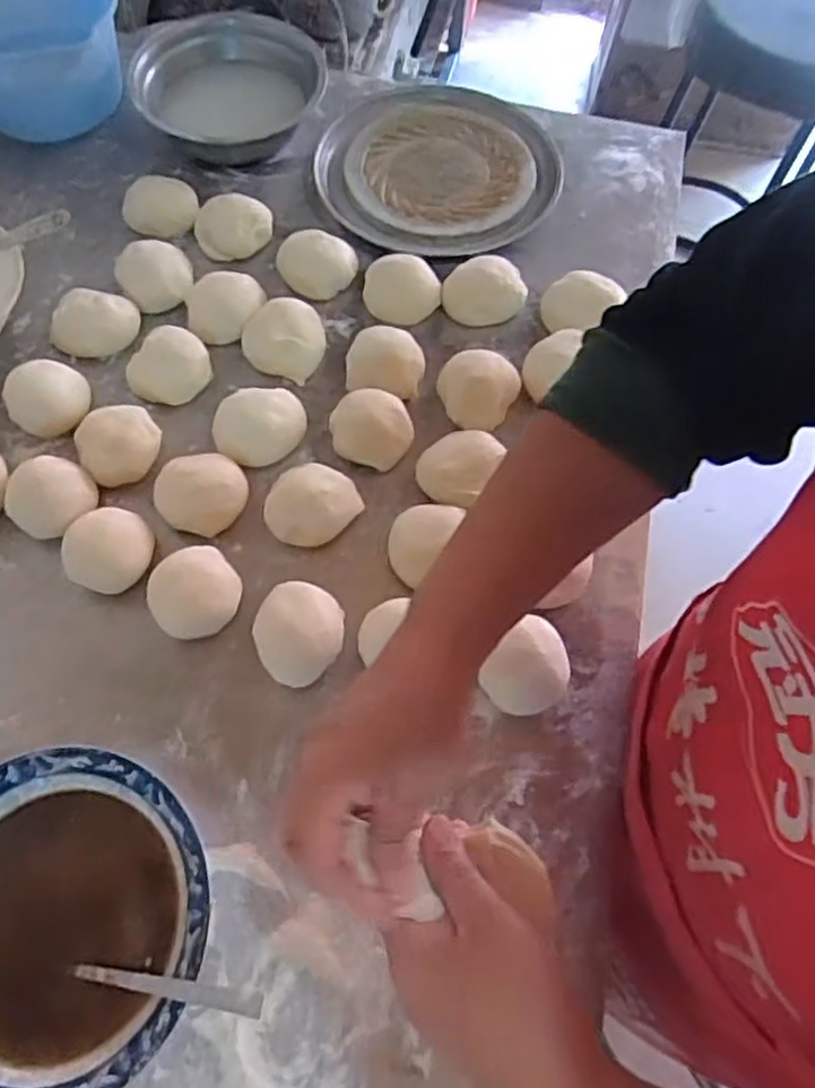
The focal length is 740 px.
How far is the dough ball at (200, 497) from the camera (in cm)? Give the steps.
Opposite edges: (152, 496), (249, 496)
Physical size ≈ 7.3 cm
Size in pixels = 249 − 152 = 97 px
Depth = focal length × physical size ÷ size in pixels = 740 × 7.3 ÷ 97 = 55.7 cm
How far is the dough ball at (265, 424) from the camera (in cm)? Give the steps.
Opposite edges: (211, 428), (307, 428)
Physical size ≈ 7.7 cm
Size in pixels = 307 − 211 = 96 px
Depth = focal length × physical size ÷ size in pixels = 740 × 7.7 ÷ 96 = 59.4 cm
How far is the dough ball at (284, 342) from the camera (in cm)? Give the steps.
Opposite edges: (285, 297), (285, 382)
Physical size ≈ 7.3 cm
Size in pixels = 382 − 297 = 85 px
Depth = focal length × physical size ÷ size in pixels = 740 × 7.3 ÷ 85 = 63.6 cm
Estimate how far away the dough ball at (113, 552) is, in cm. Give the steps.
Opposite edges: (60, 552), (154, 552)
Physical size ≈ 6.8 cm
Size in pixels = 154 − 60 = 94 px
Depth = focal length × physical size ÷ size in pixels = 740 × 6.8 ÷ 94 = 53.5 cm
